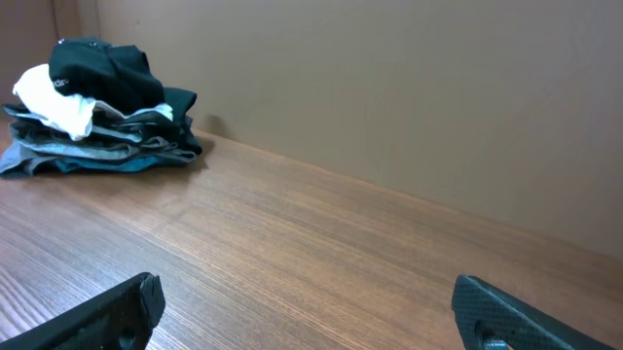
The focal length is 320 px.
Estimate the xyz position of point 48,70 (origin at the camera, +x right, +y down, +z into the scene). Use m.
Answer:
(-0.394, -0.157, 0.473)

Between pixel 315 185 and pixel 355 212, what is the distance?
0.356 feet

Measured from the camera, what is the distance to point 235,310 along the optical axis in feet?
1.044

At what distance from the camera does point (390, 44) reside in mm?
541

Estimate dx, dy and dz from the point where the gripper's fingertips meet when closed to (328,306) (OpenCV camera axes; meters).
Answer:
(0.021, 0.107, 0.242)

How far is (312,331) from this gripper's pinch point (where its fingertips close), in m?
0.244

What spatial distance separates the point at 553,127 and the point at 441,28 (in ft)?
0.749

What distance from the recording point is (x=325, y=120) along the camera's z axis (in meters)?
0.646

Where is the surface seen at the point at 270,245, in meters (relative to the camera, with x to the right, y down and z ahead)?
(-0.051, 0.096, 0.421)

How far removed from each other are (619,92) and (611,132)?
0.181ft

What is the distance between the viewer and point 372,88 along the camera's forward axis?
58.0 centimetres

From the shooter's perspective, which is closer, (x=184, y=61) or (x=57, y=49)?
(x=57, y=49)

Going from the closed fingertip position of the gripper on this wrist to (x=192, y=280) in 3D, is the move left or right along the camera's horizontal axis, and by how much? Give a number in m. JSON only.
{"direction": "left", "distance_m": 0.129}

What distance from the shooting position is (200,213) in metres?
0.470

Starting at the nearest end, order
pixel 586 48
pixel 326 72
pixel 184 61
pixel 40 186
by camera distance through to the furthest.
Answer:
pixel 586 48 → pixel 40 186 → pixel 326 72 → pixel 184 61

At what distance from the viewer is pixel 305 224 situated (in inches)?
18.82

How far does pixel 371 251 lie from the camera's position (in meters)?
0.436

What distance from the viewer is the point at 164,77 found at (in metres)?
0.818

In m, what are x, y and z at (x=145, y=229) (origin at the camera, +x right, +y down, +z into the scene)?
(-0.218, 0.075, 0.420)

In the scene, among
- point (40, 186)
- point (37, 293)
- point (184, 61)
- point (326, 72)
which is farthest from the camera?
point (184, 61)

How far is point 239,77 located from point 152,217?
0.388 m

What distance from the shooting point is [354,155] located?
2.105 ft

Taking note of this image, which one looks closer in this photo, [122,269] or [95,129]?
[122,269]

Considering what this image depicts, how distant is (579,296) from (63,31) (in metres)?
1.195

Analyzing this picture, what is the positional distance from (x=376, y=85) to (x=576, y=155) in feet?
1.077

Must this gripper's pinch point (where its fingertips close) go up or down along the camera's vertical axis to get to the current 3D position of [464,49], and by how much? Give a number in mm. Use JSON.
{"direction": "up", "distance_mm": 232}
